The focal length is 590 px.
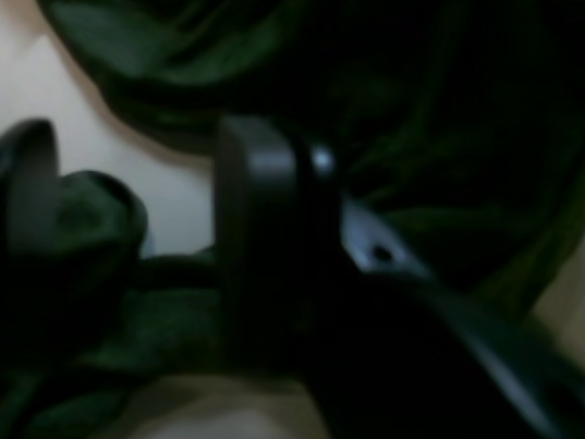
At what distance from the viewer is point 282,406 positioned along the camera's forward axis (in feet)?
0.711

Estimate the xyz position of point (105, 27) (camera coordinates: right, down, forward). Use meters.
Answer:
(-0.086, -0.089, 0.262)

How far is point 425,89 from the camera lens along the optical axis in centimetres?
25.8

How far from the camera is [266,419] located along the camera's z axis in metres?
0.214

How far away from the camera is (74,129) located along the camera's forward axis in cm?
25.0

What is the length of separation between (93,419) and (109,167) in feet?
0.349

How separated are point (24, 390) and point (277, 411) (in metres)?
0.089

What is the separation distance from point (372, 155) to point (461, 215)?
41 millimetres

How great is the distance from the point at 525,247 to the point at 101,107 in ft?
0.595

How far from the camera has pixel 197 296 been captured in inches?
8.47

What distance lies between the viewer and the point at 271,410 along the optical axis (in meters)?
0.215

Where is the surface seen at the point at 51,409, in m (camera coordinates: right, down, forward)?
(-0.081, 0.065, 0.188)

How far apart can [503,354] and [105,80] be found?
0.754 feet

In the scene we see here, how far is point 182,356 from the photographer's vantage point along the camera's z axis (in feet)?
0.677

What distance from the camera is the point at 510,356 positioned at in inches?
2.63

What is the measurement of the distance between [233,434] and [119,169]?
117 millimetres

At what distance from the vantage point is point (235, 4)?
0.256 m

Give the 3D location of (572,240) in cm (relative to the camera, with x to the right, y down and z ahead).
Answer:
(10.6, 0.8, 26.1)
